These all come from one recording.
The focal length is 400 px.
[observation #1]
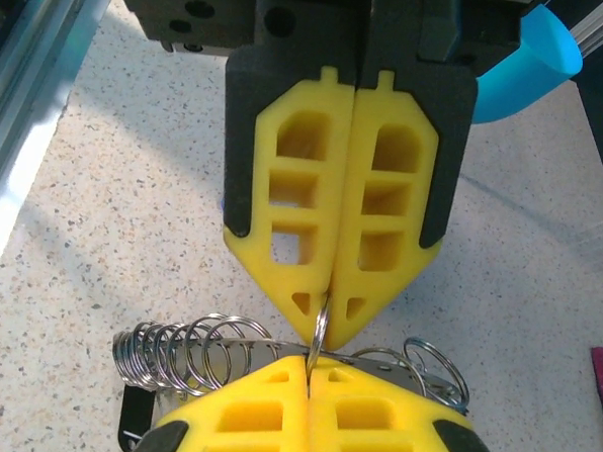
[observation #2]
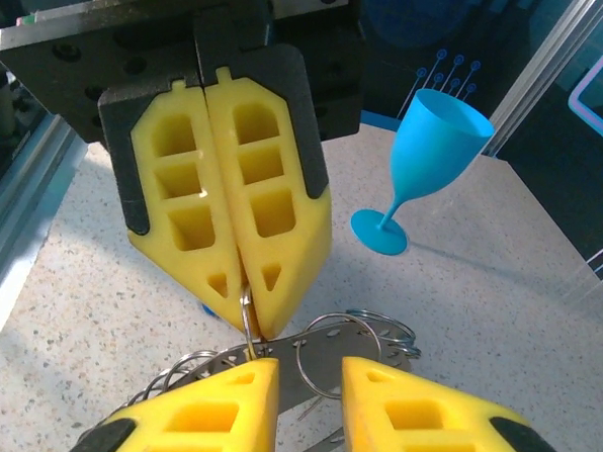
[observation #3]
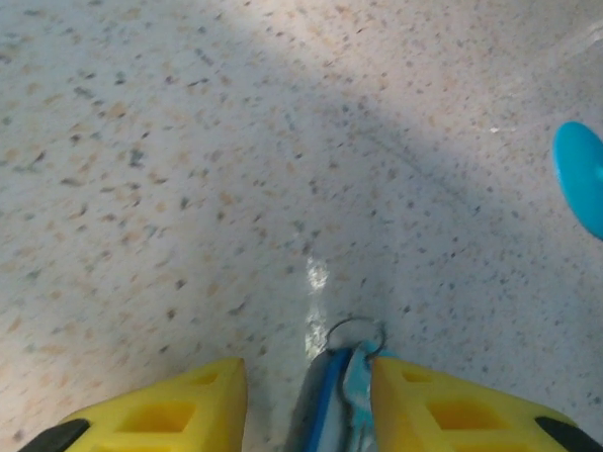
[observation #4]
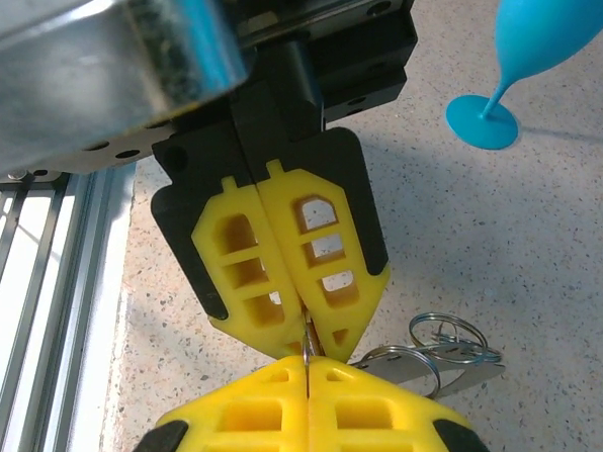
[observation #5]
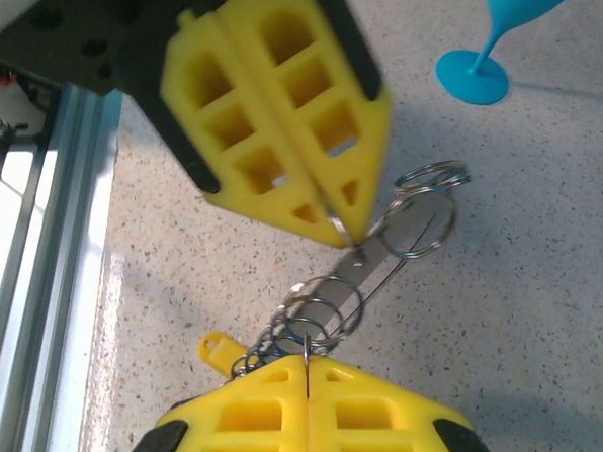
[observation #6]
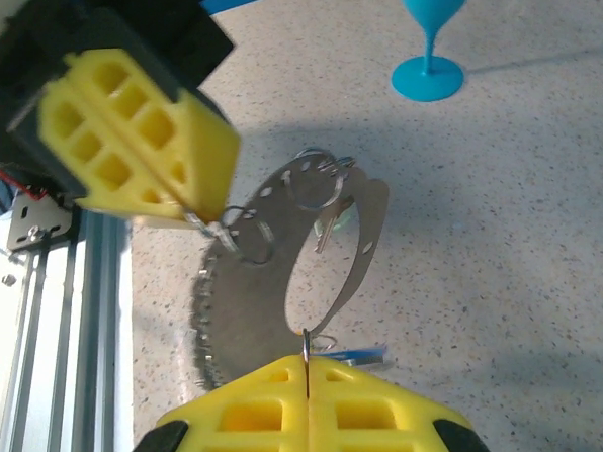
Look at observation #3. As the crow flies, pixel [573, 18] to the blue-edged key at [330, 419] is 13 inches.
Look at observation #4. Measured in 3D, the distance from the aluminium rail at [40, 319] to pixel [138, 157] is 9 inches.
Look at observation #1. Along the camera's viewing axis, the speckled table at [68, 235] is 11 inches out.
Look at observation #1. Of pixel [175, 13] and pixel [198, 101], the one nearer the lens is pixel [175, 13].
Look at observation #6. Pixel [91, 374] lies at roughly 12 inches from the camera.
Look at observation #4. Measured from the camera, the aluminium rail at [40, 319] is 11 inches away.
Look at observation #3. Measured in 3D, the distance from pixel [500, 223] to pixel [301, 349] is 5 inches.
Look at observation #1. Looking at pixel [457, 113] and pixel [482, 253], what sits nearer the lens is pixel [457, 113].
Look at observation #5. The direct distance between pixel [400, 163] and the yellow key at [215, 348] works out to 8 inches.
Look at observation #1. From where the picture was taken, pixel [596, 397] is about 16 inches away.
